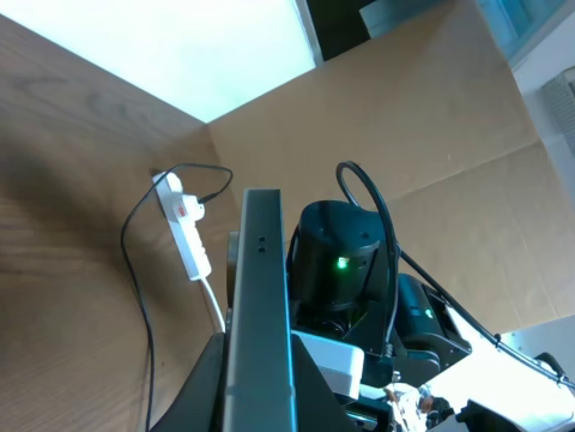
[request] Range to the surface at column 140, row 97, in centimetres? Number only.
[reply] 79
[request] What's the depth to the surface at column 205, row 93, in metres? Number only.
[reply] 0.95
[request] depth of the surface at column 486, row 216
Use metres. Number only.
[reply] 0.97
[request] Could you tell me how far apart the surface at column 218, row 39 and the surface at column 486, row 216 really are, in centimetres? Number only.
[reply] 74
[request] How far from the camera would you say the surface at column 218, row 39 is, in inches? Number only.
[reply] 30
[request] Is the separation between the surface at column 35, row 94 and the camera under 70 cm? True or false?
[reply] True
